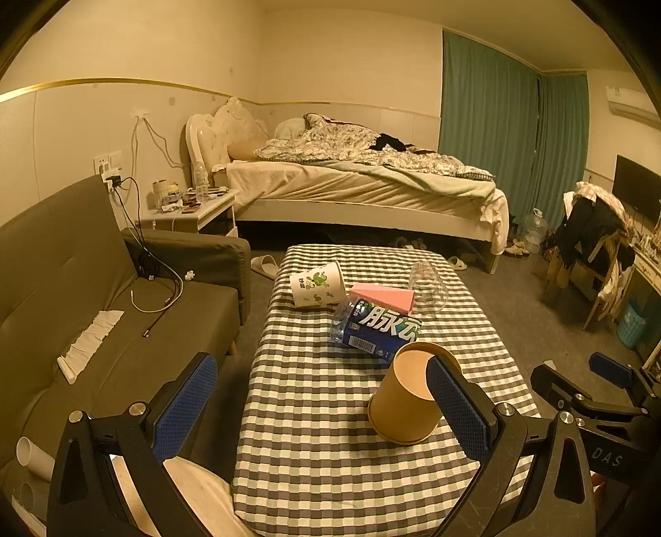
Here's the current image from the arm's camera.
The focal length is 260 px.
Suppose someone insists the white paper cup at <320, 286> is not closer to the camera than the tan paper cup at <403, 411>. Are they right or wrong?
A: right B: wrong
A: right
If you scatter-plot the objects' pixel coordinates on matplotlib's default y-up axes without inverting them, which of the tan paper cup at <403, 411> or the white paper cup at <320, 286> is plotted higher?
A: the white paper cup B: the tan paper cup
B: the tan paper cup
